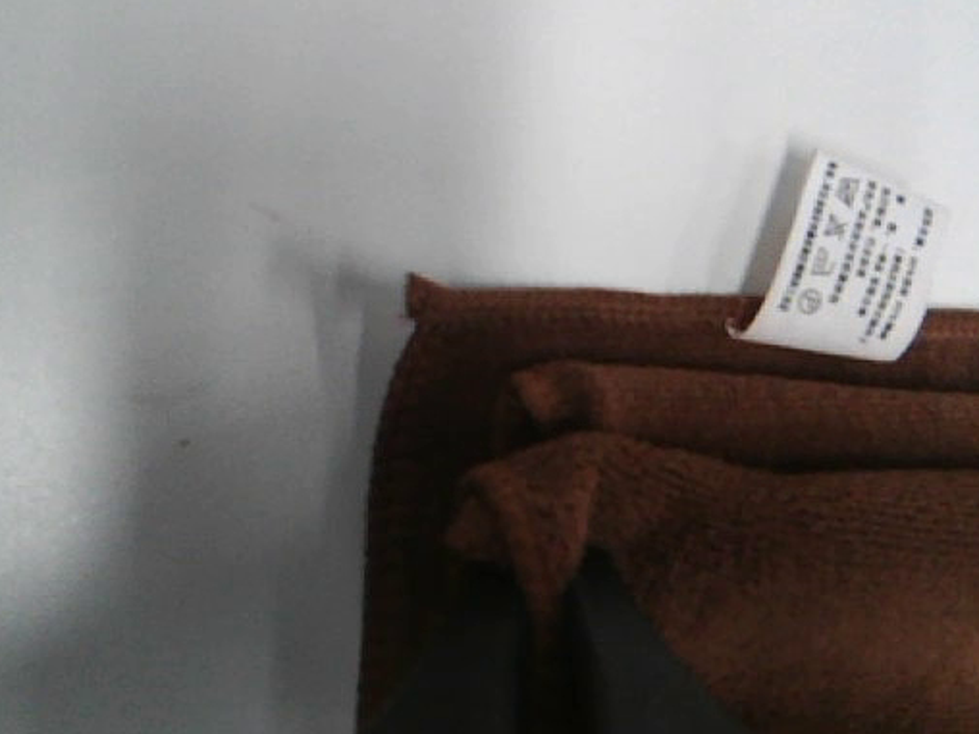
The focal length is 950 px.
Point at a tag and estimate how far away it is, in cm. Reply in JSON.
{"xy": [839, 259], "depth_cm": 13.7}
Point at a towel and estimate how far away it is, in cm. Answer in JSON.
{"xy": [852, 526], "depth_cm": 12.9}
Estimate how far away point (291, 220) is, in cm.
11.9
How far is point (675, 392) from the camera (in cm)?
12.8
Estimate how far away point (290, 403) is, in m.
0.12
